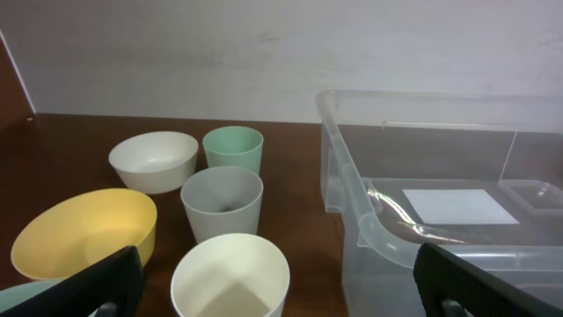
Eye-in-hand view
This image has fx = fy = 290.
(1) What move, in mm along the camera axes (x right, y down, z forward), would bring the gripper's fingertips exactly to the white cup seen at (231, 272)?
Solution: (-41, 58, 136)
